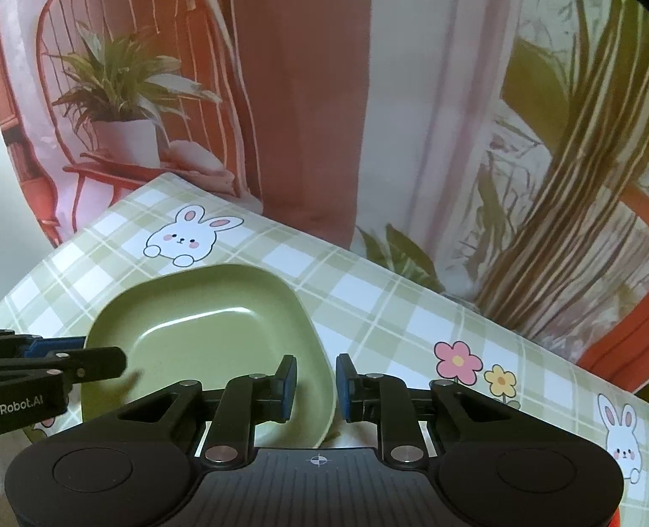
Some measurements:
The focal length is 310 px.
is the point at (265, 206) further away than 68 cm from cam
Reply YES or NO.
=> NO.
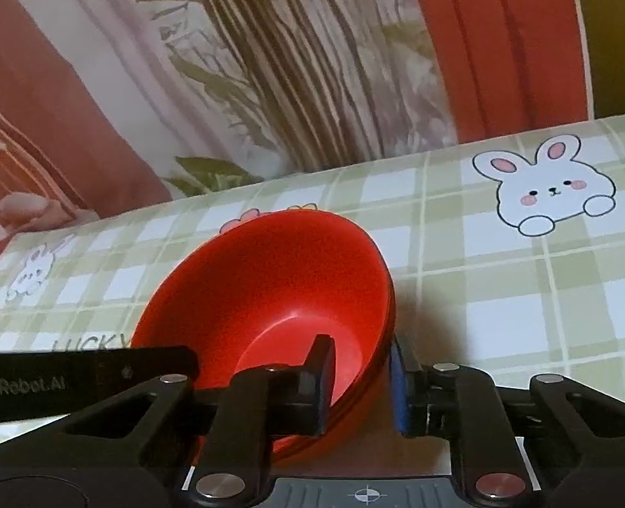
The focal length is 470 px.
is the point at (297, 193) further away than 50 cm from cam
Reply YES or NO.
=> NO.
